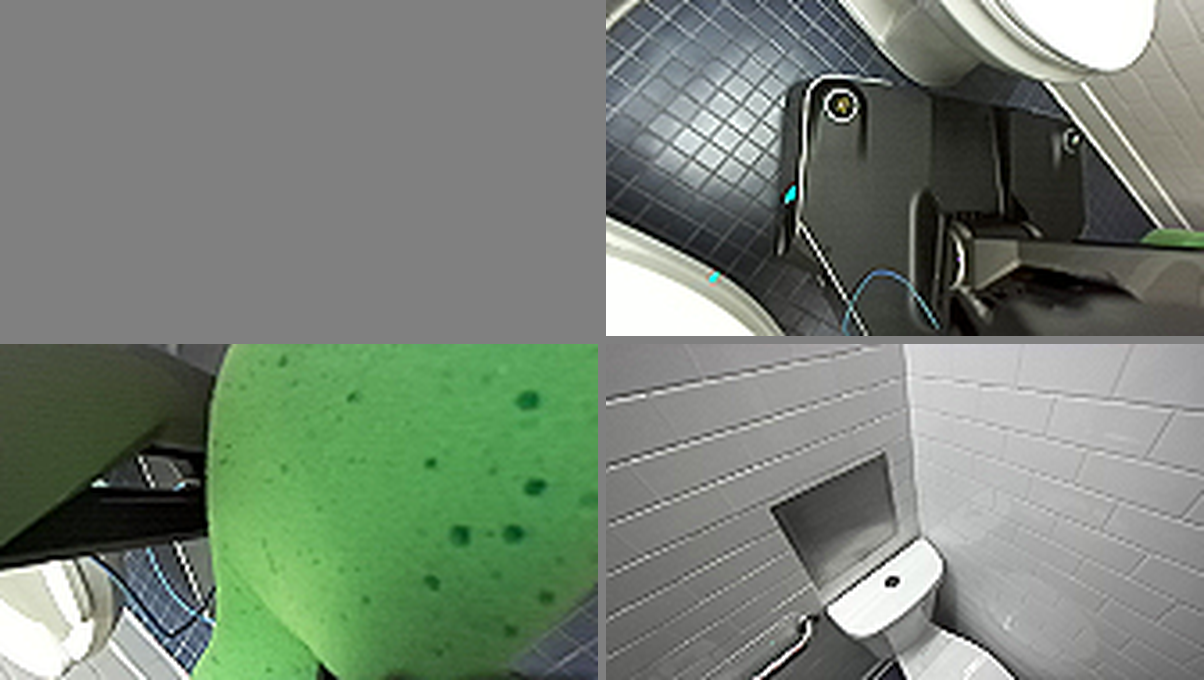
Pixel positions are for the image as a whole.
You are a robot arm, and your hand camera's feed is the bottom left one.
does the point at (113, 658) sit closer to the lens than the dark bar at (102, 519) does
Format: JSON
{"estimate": false}
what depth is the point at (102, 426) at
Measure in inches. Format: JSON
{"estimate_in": 4.0}
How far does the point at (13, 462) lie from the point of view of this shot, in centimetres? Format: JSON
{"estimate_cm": 8.3}
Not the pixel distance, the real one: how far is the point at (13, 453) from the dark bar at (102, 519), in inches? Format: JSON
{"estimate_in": 1.4}
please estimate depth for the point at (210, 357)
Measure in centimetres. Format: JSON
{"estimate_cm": 45.9}
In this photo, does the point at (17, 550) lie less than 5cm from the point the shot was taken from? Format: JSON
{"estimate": false}
